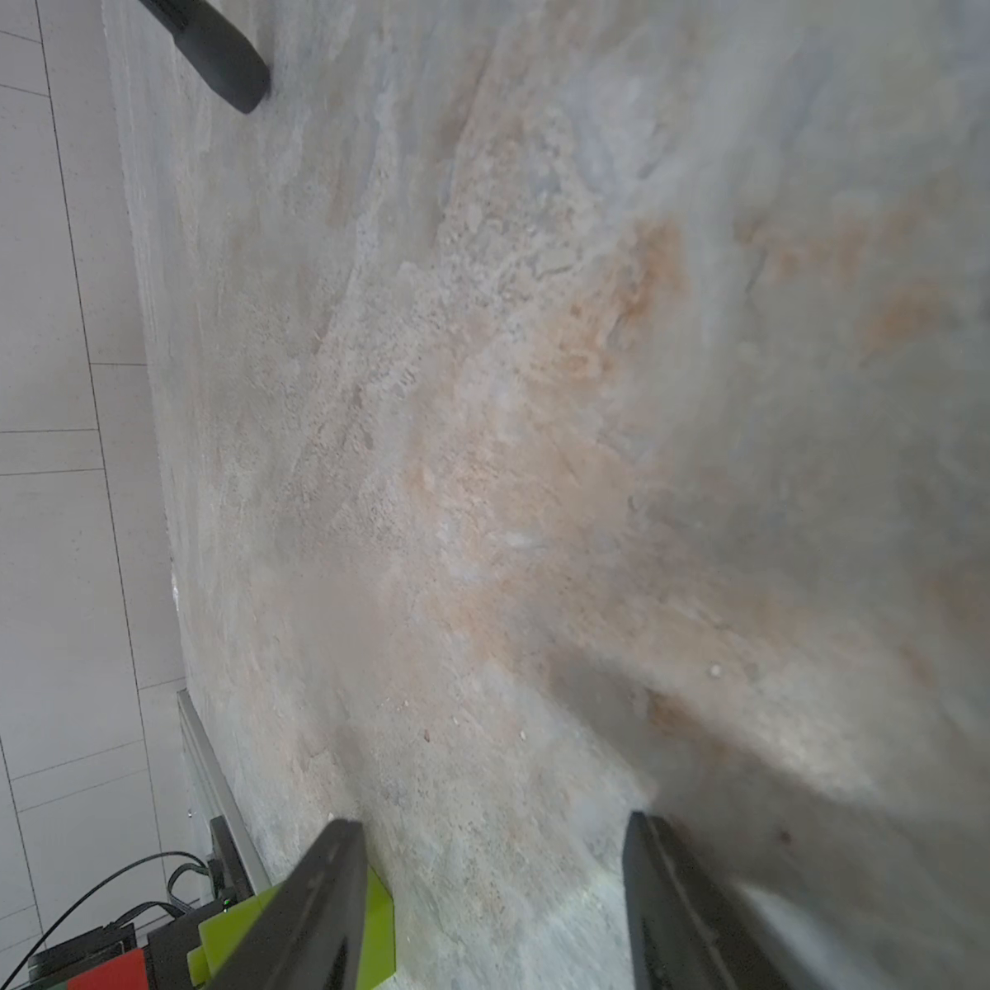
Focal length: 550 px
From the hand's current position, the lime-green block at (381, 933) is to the left.
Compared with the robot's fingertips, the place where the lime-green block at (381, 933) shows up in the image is lower.
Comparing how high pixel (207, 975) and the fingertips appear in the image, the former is lower.
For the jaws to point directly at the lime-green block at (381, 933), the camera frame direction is down.
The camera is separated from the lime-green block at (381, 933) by 19.9 cm.
